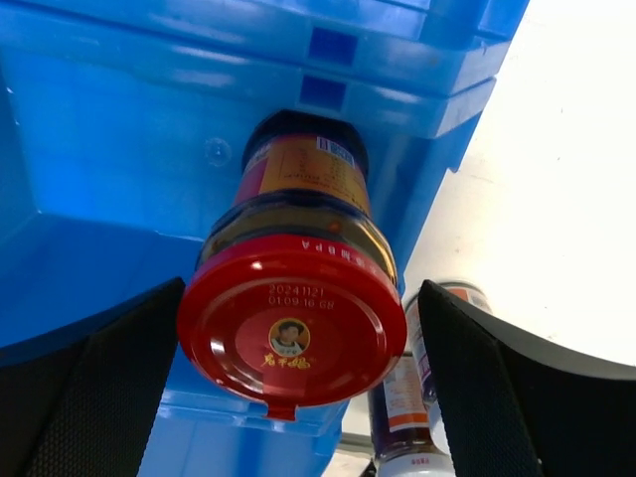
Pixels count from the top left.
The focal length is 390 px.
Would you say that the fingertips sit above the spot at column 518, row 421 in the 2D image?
Yep.

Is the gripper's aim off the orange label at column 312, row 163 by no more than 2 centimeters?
Nope.

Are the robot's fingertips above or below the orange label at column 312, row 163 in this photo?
Below.

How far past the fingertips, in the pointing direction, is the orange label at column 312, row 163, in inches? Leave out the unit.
1.3

